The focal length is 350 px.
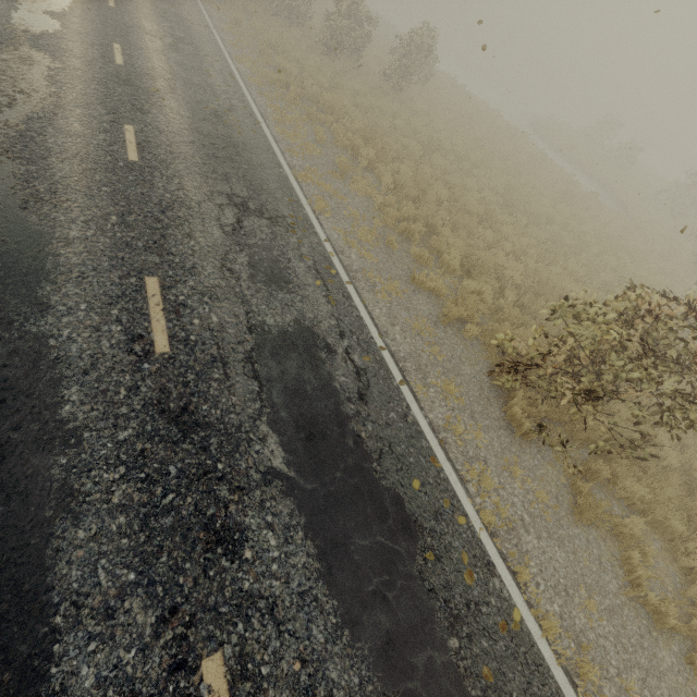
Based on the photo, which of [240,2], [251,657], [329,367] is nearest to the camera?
[251,657]

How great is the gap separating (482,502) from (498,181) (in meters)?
13.3

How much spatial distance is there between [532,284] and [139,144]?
413 inches

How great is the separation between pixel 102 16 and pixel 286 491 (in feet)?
52.3

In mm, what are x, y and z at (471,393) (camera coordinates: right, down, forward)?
(2413, 890, 6863)

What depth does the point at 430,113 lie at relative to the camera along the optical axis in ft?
56.1

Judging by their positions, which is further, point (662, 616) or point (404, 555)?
point (662, 616)

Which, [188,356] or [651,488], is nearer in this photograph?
[188,356]

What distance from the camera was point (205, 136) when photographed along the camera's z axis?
888 cm

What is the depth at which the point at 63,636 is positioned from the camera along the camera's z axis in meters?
2.96

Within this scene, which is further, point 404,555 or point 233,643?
point 404,555

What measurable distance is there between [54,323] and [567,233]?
16967 millimetres

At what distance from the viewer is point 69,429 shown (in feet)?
12.8

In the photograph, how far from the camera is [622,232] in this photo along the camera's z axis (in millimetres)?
16953

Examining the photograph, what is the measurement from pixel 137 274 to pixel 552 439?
8036 mm

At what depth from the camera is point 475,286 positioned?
8648 millimetres

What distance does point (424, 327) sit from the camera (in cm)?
763

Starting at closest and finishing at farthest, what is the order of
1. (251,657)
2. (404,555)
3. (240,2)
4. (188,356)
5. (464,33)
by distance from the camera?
1. (251,657)
2. (404,555)
3. (188,356)
4. (240,2)
5. (464,33)

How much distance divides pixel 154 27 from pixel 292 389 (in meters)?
15.0

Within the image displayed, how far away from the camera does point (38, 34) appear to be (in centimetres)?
916

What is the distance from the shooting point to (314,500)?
434cm

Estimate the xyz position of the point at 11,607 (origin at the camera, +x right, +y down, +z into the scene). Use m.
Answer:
(-2.87, 2.20, 2.96)
